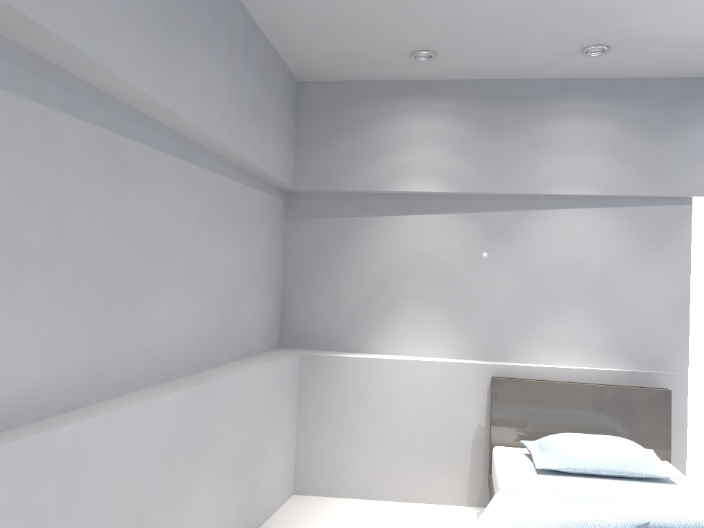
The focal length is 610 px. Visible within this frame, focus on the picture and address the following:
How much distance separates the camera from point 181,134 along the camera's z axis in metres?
2.72

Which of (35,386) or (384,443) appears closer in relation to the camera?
(35,386)

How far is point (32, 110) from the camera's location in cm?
180

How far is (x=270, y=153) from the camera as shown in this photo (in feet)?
11.9

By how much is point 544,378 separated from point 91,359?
9.01 ft

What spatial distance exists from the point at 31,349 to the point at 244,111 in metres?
1.73

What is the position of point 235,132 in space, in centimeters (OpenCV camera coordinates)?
(-58, -65, 303)

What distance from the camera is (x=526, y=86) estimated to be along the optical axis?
3.96 meters

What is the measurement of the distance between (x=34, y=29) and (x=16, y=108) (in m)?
0.24

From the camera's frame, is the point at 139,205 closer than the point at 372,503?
Yes

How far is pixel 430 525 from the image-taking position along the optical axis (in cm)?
350

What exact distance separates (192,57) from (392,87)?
188cm

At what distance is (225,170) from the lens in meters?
3.23

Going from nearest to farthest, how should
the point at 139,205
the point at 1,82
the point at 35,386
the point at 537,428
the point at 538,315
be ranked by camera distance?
the point at 1,82 → the point at 35,386 → the point at 139,205 → the point at 537,428 → the point at 538,315

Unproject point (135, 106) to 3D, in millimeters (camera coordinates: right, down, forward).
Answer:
(-819, -598, 2310)

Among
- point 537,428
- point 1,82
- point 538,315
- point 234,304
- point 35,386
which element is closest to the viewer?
point 1,82

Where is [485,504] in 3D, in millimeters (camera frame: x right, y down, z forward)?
(840, 1509, 3828)

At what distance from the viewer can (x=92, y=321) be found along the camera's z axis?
2.12 metres

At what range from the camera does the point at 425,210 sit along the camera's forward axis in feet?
13.5

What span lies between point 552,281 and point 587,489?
62.1 inches

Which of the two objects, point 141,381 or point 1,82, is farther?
point 141,381

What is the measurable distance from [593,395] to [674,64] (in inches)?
79.9

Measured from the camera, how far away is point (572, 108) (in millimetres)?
3915
